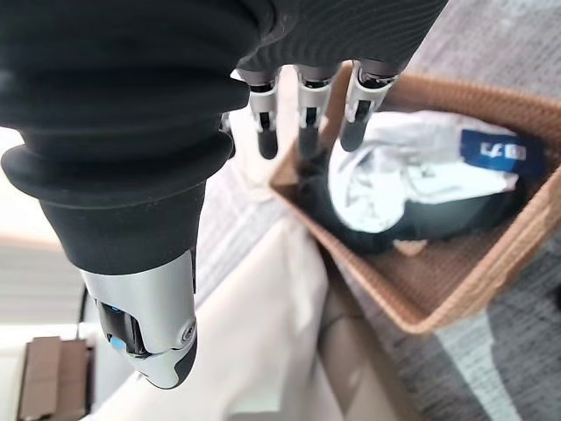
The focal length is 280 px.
[request] Is the spot at (340,295) more than 10 in from where the picture was taken?
[reply] yes
[request] What's the distance from my viewpoint to the spot at (320,203)?
[reply] around 18.8 in
[request] Can you tell how far the spot at (145,327) is from the camera?
[reply] around 2.7 in
[request] Which is at a greater distance from the camera, the spot at (164,233) or the spot at (301,245)?
[reply] the spot at (301,245)
[request] What's the depth of the spot at (421,228) in this frame?
[reply] around 15.4 in
[request] Tell me the distance from the camera to the spot at (465,393).
[reply] around 17.5 in
